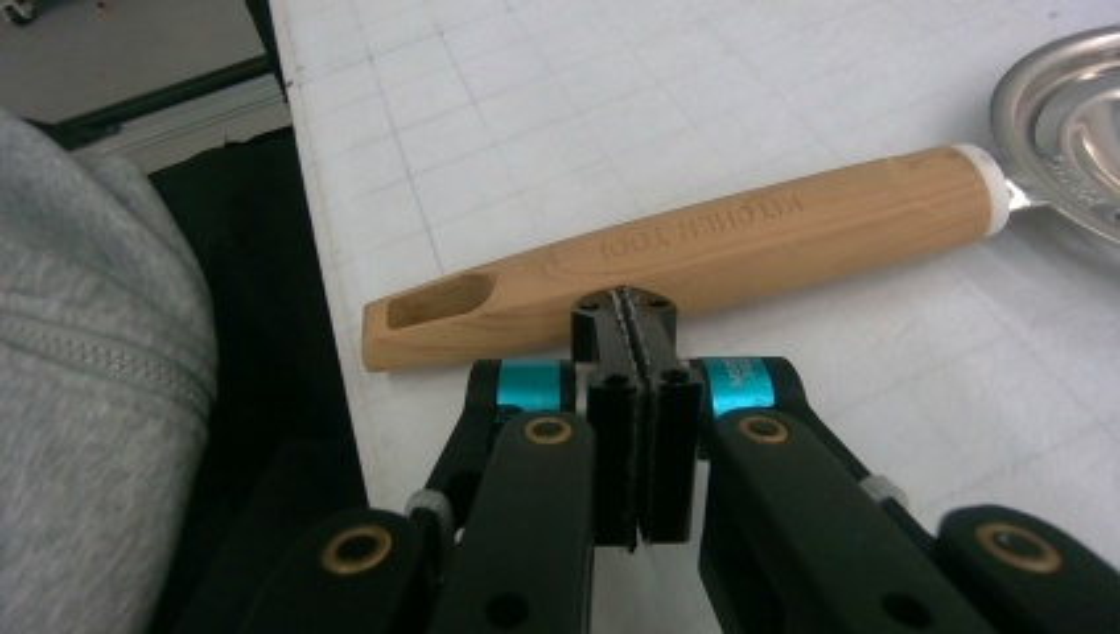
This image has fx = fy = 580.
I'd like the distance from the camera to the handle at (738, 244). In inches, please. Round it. 4 in.
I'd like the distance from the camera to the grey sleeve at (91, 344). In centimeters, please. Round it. 18 cm.
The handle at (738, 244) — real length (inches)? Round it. 5 in.
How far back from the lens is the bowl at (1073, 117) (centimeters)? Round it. 12 cm.
